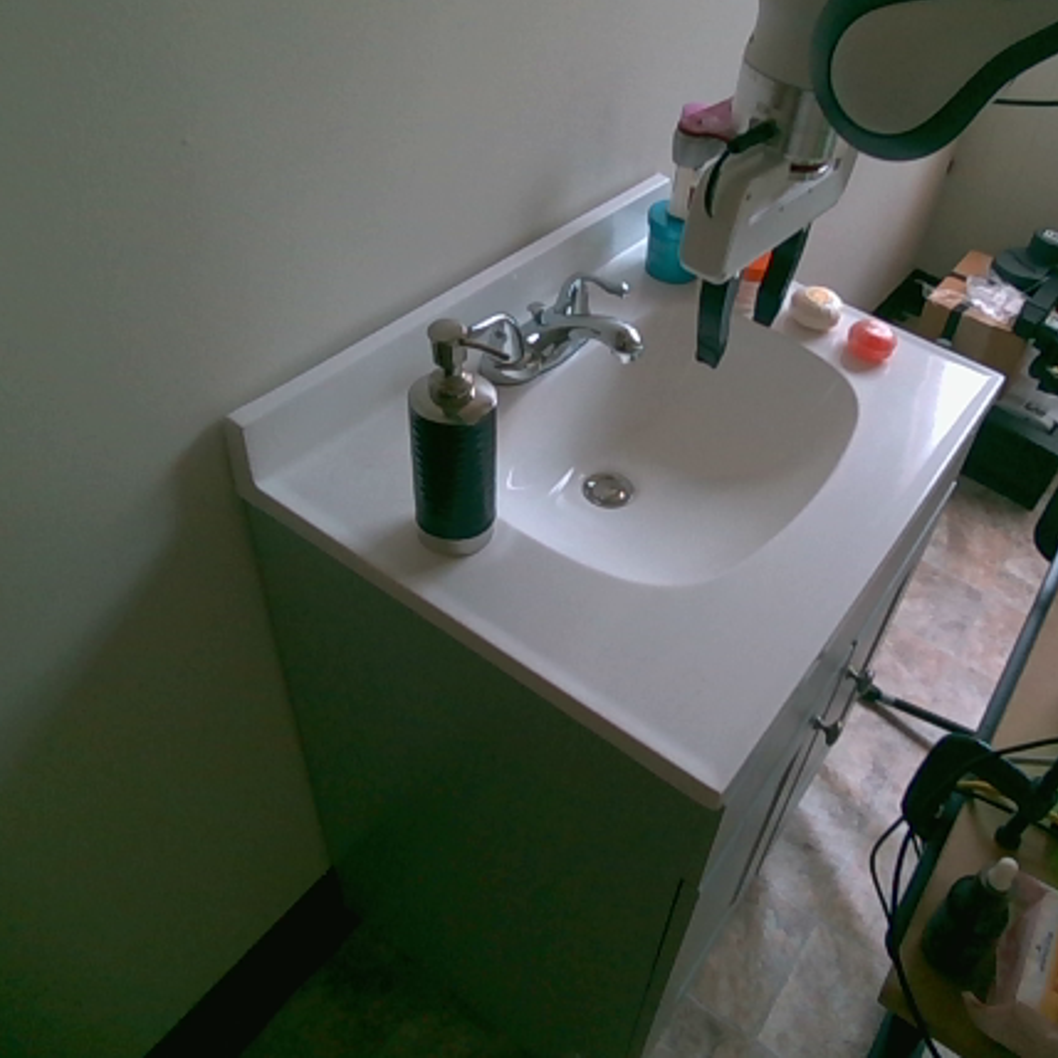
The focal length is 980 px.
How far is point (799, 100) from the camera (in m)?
0.630
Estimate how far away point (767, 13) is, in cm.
61.7
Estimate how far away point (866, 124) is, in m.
0.529
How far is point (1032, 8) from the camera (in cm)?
47.6
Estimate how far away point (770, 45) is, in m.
0.625
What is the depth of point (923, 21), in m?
0.494
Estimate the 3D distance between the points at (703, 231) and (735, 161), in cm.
4.8
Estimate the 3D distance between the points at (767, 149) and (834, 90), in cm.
12.9
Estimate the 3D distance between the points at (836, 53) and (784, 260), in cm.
27.3
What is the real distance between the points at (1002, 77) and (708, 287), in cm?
27.0
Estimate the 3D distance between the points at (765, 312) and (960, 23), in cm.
35.2
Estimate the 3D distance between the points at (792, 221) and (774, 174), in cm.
7.1
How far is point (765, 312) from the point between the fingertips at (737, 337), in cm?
4.1
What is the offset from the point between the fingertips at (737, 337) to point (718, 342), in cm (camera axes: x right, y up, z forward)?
-1.9, -1.1, -5.2
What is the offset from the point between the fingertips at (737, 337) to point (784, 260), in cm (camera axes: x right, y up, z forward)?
3.7, 6.0, -1.3
